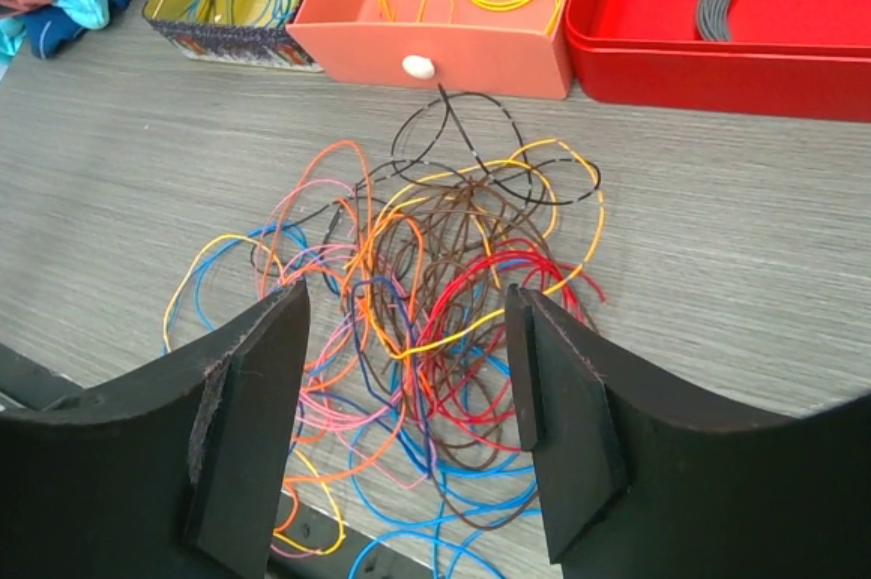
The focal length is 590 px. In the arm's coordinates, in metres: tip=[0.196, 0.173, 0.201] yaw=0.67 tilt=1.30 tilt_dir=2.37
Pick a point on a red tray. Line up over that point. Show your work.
Red tray: at (811, 53)
Going straight down, the gripper lands at: (555, 398)
Gap right in the picture ≈ 0.139 m
Gap up in the picture ≈ 0.140 m
Picture right, in the arm's axes = (cos(yaw), sin(yaw)) = (cos(0.67), sin(0.67)) = (0.784, 0.621)
Picture up, in the arm's axes = (-sin(yaw), cos(yaw)) = (-0.621, 0.784)
Move = gap right × picture right + gap up × picture up = 0.139 × (0.784, 0.621) + 0.140 × (-0.621, 0.784) = (0.022, 0.196) m
Target = tip + move = (0.196, 0.173) + (0.022, 0.196) = (0.218, 0.369) m
Length of the move = √(0.022² + 0.196²) = 0.197 m
Lined up to begin with (within 0.02 m)? 0.197 ≥ 0.02, so no
